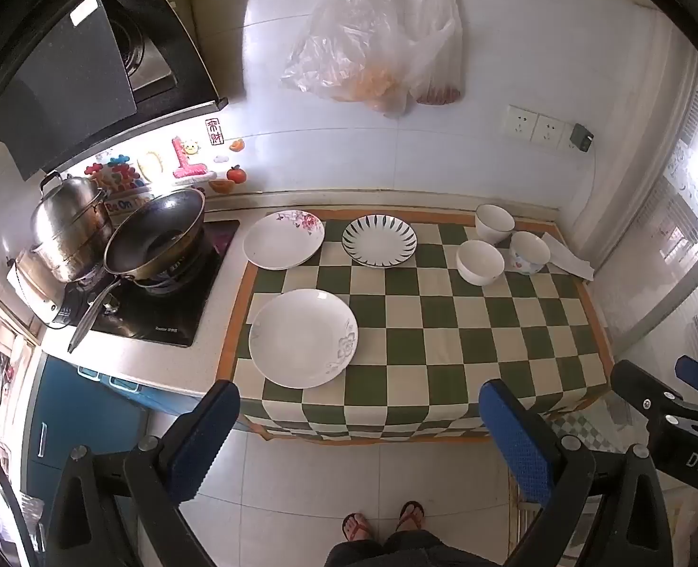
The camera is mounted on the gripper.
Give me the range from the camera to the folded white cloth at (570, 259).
622 millimeters
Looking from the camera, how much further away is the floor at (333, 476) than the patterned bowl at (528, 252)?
351 millimeters
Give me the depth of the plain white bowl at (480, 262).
615 millimeters
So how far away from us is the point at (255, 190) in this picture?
772 millimeters
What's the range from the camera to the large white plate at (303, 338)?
544 millimeters
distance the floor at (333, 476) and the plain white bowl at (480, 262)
971 millimeters
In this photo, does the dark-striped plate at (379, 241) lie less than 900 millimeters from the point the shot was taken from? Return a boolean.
True
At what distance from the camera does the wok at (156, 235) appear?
658 millimeters
